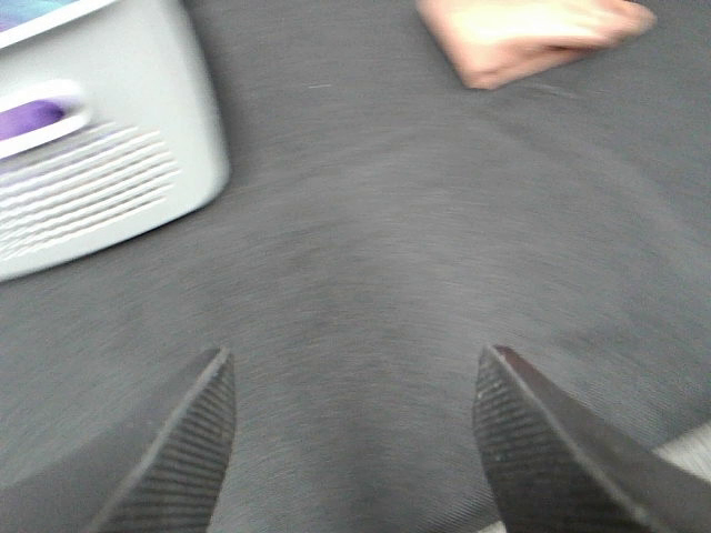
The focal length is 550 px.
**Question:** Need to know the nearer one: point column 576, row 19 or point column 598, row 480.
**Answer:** point column 598, row 480

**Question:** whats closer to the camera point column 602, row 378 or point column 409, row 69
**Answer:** point column 602, row 378

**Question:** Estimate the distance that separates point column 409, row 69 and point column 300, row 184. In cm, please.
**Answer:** 16.8

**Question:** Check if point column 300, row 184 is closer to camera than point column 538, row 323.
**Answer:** No

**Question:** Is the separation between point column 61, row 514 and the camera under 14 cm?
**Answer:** Yes

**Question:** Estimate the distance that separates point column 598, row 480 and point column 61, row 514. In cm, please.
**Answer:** 6.4

